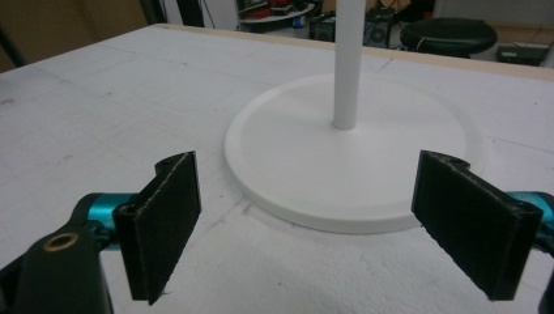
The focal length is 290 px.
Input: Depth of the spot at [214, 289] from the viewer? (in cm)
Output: 15.3 centimeters
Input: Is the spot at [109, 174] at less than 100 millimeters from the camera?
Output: no
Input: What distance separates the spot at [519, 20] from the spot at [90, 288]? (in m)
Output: 2.031 meters
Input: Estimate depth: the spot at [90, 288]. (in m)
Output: 0.045 meters
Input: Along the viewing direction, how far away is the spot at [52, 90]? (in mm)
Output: 419 millimeters
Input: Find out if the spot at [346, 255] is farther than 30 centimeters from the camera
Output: no
